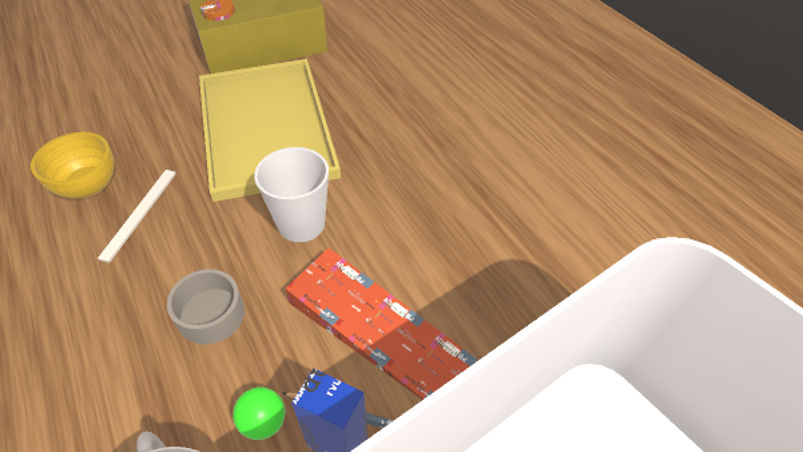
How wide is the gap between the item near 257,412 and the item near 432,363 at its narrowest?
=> approximately 82 mm
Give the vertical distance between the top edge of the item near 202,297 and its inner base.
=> approximately 28 mm
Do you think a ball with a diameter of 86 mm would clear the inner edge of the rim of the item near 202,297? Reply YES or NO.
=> NO
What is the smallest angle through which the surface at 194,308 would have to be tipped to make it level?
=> approximately 1 deg
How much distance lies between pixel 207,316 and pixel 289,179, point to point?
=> approximately 170 mm
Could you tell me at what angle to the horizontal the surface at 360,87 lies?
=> approximately 0 deg
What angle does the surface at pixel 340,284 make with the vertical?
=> approximately 82 deg
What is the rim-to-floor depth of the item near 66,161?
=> approximately 38 mm
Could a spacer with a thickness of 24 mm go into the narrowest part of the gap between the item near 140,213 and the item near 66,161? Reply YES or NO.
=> YES
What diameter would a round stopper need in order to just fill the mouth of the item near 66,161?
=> approximately 78 mm
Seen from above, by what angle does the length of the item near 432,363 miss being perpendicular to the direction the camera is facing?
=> approximately 37 deg
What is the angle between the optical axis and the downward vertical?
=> approximately 41 deg
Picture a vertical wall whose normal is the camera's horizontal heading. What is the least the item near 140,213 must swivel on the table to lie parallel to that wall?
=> approximately 74 deg
